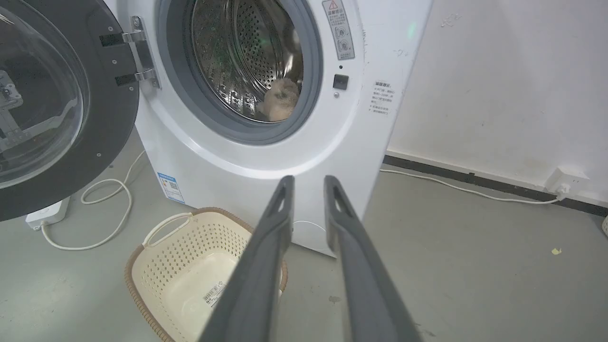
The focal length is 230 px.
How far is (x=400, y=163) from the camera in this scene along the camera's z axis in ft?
3.264

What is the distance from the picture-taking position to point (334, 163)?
44.8 centimetres

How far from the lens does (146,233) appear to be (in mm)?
692

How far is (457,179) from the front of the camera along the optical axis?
943 millimetres

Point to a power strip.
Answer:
[47,214]

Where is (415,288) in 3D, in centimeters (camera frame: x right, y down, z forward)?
(30.1, 31.7, 60.6)

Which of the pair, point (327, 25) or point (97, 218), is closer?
point (327, 25)

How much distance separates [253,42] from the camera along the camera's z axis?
77.1 centimetres

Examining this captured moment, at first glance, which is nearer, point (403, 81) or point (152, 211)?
point (403, 81)

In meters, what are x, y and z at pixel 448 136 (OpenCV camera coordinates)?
(0.554, -0.124, 0.872)

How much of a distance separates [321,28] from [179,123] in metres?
0.410

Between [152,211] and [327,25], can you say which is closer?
[327,25]

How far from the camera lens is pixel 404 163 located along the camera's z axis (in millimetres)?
988

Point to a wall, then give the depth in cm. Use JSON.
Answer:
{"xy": [498, 95], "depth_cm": 74.5}

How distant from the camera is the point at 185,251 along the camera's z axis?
58.7 centimetres

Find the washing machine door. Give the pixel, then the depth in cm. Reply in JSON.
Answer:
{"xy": [109, 118], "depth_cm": 45.9}

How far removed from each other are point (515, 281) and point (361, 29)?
0.791m

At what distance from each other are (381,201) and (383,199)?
0.045ft

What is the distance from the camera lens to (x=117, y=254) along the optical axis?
63.3cm

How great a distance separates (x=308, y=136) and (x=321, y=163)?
59 mm
